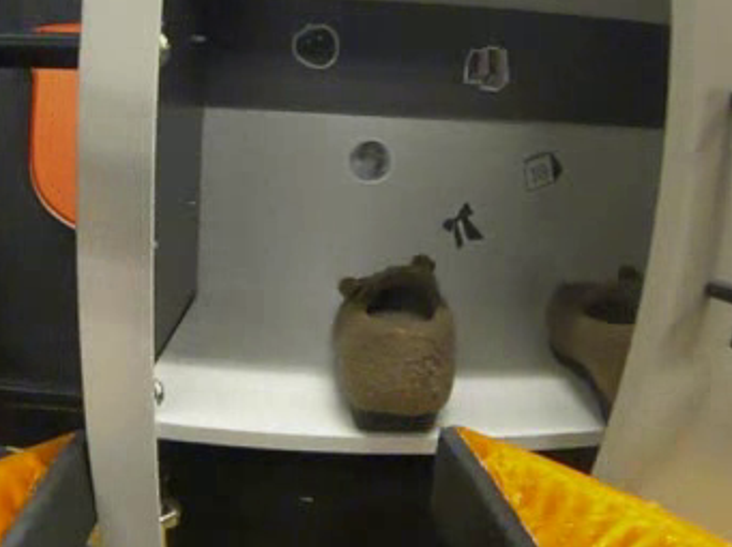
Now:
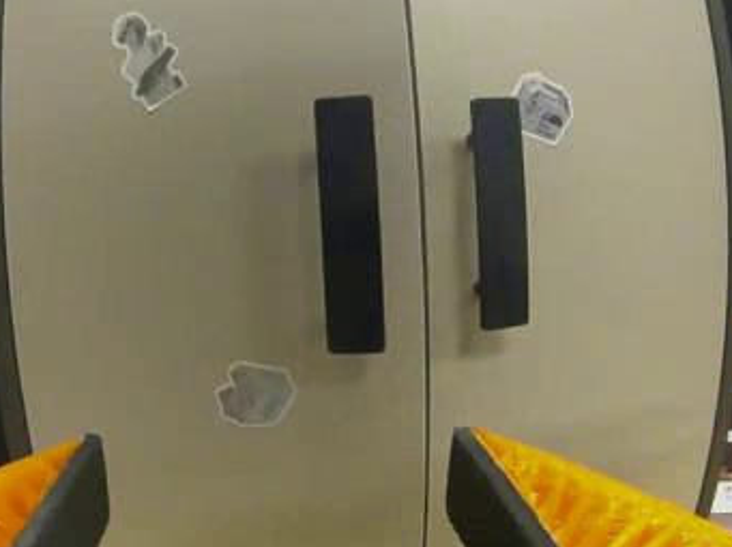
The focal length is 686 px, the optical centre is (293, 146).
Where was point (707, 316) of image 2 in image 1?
out of view
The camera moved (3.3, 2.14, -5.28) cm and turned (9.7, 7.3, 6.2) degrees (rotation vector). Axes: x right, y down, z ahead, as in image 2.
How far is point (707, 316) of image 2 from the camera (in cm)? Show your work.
Match in image 1: out of view, so can't triangulate
Depth by eye ≈ 44.2 cm
